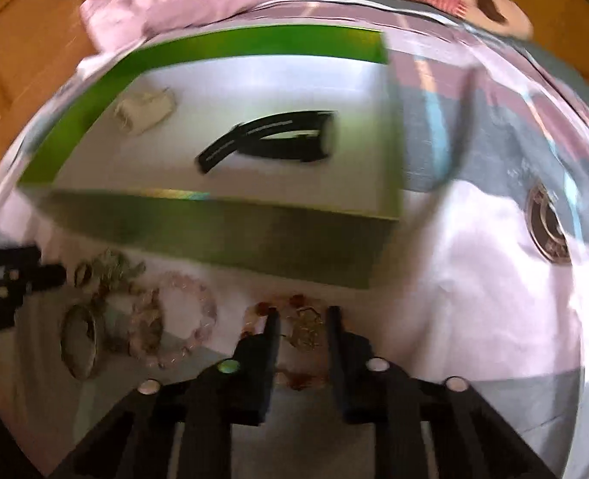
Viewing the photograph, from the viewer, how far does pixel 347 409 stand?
0.204ft

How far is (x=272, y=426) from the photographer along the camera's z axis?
4.41 inches

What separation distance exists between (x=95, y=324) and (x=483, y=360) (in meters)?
0.251

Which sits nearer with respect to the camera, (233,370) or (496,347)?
(233,370)

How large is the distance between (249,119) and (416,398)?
0.765 ft

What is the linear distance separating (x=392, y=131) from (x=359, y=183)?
6.3 cm

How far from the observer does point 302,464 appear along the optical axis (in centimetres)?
10.0

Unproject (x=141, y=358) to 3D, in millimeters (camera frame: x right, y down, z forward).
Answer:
(-92, 70, 128)

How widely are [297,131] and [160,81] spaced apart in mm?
196

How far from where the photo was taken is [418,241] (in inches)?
5.90

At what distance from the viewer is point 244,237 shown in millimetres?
112

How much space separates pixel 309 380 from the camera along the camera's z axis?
122mm

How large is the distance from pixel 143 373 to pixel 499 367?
218 millimetres

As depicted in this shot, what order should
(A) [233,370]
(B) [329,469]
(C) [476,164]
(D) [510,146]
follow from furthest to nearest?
1. (D) [510,146]
2. (C) [476,164]
3. (B) [329,469]
4. (A) [233,370]

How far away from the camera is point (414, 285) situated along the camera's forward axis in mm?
140

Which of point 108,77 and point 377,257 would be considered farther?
point 108,77

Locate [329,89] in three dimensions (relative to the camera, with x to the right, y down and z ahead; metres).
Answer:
(0.034, -0.150, 0.233)

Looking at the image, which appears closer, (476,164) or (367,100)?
(476,164)

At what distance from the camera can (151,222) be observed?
117mm

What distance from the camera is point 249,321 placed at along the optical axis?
0.458 feet

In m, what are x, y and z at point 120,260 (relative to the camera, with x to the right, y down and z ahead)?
(-0.124, 0.014, 0.159)

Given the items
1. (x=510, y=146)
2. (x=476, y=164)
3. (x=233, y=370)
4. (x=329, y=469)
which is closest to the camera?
(x=233, y=370)

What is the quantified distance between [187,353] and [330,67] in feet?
0.853
